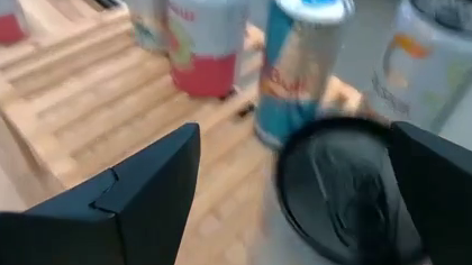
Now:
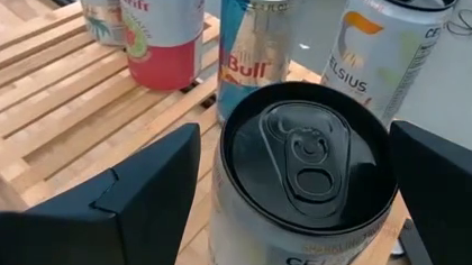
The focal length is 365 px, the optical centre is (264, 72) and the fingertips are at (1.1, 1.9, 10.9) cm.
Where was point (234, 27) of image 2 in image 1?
[278, 43]
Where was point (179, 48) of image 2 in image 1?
[221, 58]
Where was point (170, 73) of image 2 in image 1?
[210, 81]
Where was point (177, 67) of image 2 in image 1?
[217, 76]
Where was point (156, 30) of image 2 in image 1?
[200, 40]
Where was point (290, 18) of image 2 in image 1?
[334, 36]
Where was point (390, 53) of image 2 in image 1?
[436, 77]
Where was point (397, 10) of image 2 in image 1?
[446, 36]
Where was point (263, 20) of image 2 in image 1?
[308, 37]
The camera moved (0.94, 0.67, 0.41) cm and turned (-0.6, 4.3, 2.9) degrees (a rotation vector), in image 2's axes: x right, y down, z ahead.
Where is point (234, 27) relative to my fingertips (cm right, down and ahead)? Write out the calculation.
Same point in image 1: (278, 43)
Lens distortion: small
With the camera's turn undone = (278, 43) rotated by (0.6, -4.3, -2.9) degrees = (249, 39)
Disparity in x = 249 - 234 = 15 px
Pixels from centre = 249 - 264 = -15 px
Depth = (focal length * move right - pixels from centre * move ahead) / disparity = (365 * 0.94 - (-15) * 0.41) / 15 = (343.1 - (-6.15)) / 15 = 349.25 / 15 = 23.3 cm
Right of the camera = (x - centre x) * depth / focal length = (234 - 264) * 23.3 / 365 = -1.9 cm
Down from the camera = (y - centre y) * depth / focal length = (27 - 72) * 23.3 / 365 = -2.9 cm
From the fingertips = (right, down, depth) - fingertips = (-1.9, -2.9, 23.3) - (1.1, 1.9, 10.9) = (-3.0, -4.8, 12.4) cm
Between the fingers? no
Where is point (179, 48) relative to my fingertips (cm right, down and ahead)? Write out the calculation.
Same point in image 1: (221, 58)
Lens distortion: small
With the camera's turn undone = (221, 58) rotated by (0.6, -4.3, -2.9) degrees = (192, 57)
Disparity in x = 192 - 179 = 13 px
Pixels from centre = 192 - 264 = -72 px
Depth = (focal length * move right - pixels from centre * move ahead) / disparity = (365 * 0.94 - (-72) * 0.41) / 13 = (343.1 - (-29.52)) / 13 = 372.62 / 13 = 28.7 cm
Right of the camera = (x - centre x) * depth / focal length = (179 - 264) * 28.7 / 365 = -6.7 cm
Down from the camera = (y - centre y) * depth / focal length = (48 - 72) * 28.7 / 365 = -1.9 cm
From the fingertips = (right, down, depth) - fingertips = (-6.7, -1.9, 28.7) - (1.1, 1.9, 10.9) = (-7.8, -3.8, 17.8) cm
Between the fingers? no
